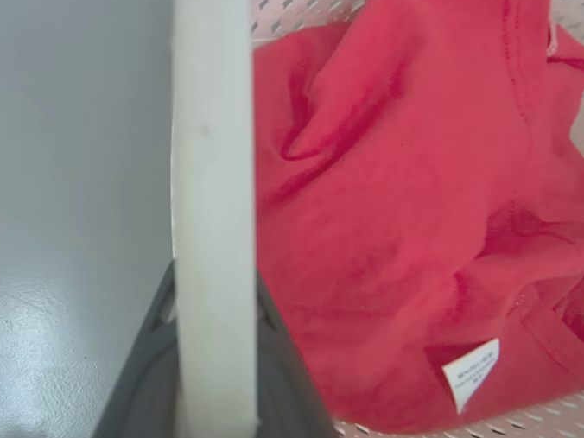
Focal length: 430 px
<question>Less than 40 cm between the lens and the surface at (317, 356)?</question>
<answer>Yes.</answer>
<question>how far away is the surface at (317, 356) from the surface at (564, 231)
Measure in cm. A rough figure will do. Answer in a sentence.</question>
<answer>The direct distance between the surface at (564, 231) and the surface at (317, 356) works out to 11 cm.</answer>
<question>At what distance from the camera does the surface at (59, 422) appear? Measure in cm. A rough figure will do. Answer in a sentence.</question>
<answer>The camera depth at the surface at (59, 422) is 17 cm.</answer>
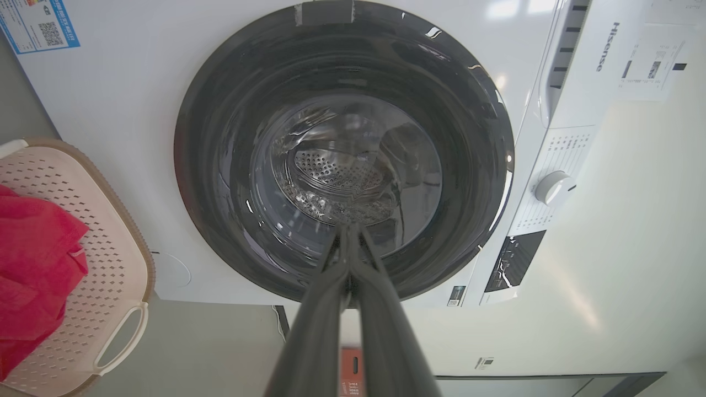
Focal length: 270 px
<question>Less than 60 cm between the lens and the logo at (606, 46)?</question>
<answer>Yes.</answer>
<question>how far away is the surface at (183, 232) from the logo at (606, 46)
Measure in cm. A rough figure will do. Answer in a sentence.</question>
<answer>The direct distance between the logo at (606, 46) and the surface at (183, 232) works out to 67 cm.</answer>
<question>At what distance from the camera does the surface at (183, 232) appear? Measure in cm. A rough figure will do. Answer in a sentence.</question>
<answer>The camera depth at the surface at (183, 232) is 48 cm.</answer>
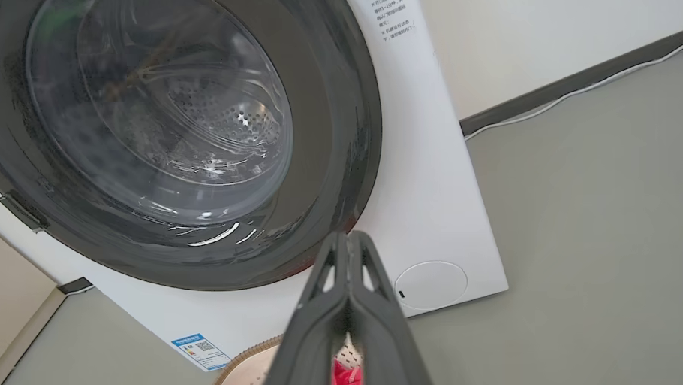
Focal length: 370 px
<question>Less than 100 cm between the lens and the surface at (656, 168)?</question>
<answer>Yes.</answer>
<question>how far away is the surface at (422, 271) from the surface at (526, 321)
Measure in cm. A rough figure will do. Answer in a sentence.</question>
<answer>The direct distance between the surface at (526, 321) and the surface at (422, 271) works out to 15 cm.</answer>
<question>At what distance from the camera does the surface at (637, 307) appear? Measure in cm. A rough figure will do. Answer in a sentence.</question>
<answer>The camera depth at the surface at (637, 307) is 45 cm.</answer>
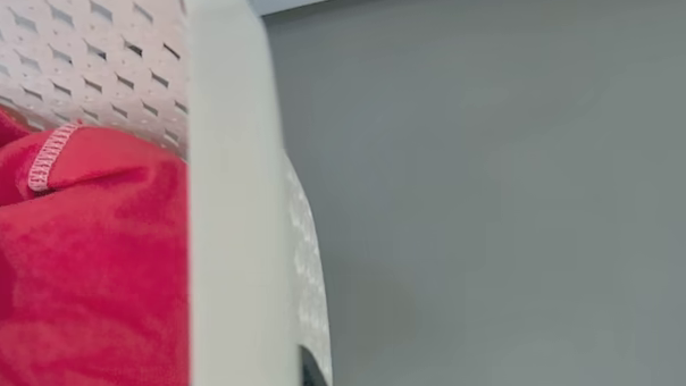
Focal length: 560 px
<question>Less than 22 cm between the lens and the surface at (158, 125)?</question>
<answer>Yes.</answer>
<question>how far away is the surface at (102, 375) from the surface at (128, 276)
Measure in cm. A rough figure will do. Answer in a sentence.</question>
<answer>The direct distance between the surface at (128, 276) and the surface at (102, 375) works out to 3 cm.</answer>
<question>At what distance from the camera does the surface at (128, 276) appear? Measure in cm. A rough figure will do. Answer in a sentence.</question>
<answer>The camera depth at the surface at (128, 276) is 15 cm.</answer>
